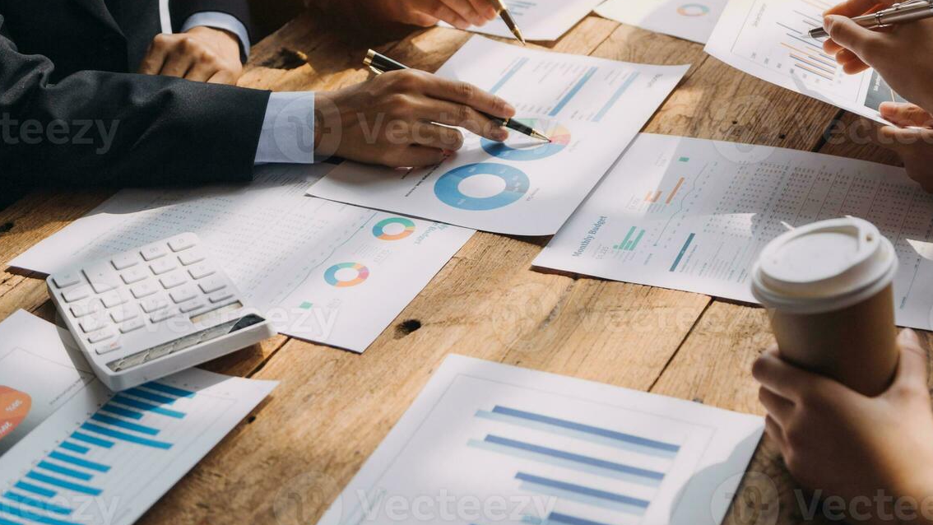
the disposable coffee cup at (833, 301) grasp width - 0.096 meters
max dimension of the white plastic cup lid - 0.075 meters
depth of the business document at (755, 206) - 0.927 meters
